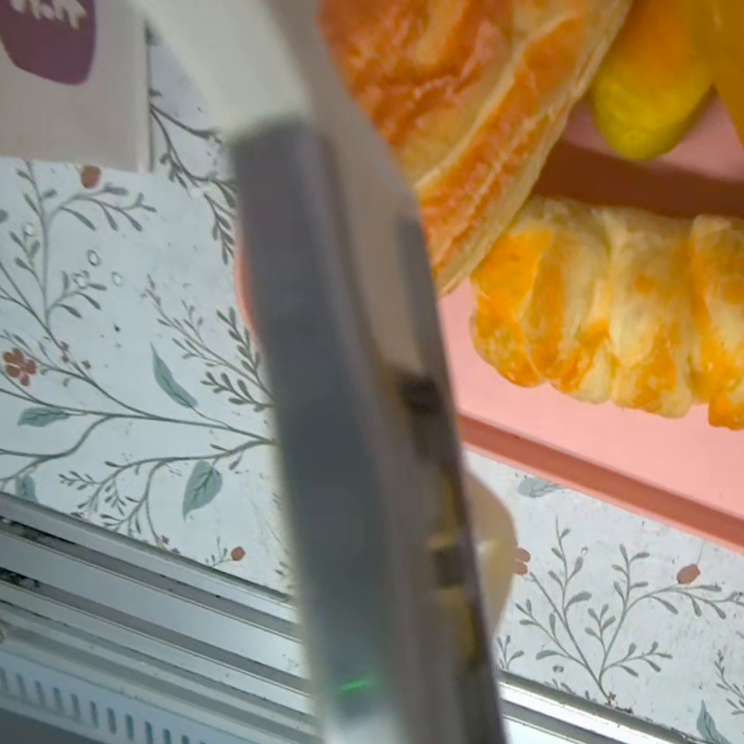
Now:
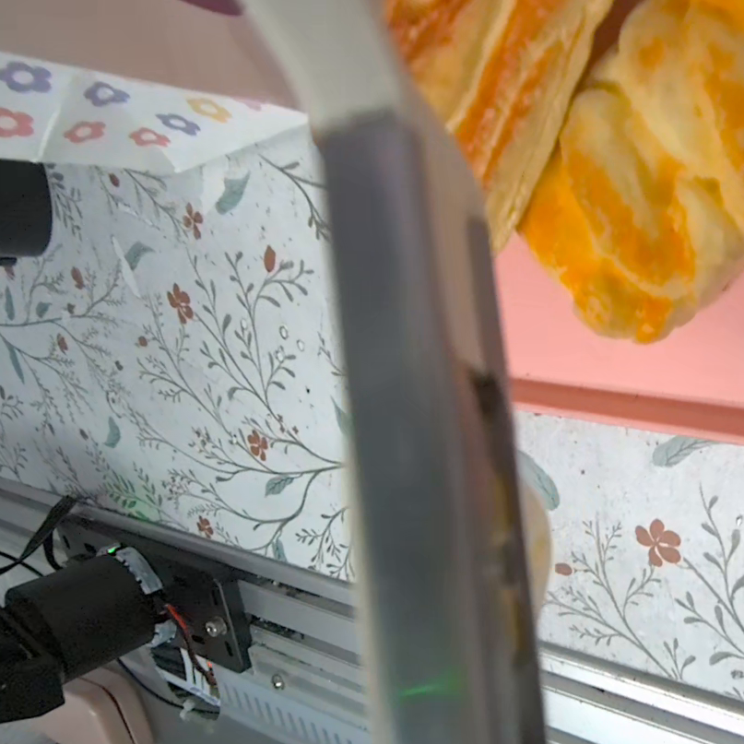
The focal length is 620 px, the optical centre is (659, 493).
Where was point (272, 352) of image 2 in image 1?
[69, 273]
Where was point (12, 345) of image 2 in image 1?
out of view
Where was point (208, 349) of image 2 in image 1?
out of view
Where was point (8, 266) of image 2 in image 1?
out of view
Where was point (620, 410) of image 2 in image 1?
[500, 448]
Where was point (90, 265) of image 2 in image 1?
out of view
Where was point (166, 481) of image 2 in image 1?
out of view
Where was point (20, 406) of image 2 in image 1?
out of view
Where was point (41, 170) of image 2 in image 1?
out of view
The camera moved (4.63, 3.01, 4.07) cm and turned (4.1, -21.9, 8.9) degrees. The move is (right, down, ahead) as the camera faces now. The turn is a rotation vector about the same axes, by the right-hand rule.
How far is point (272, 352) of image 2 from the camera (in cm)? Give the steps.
In image 1: (69, 273)
Lens distortion: small, but non-square pixels can throw off triangulation
Estimated depth ≈ 30.3 cm
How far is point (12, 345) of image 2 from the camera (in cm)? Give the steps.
In image 1: out of view, so can't triangulate
Estimated depth ≈ 42.0 cm
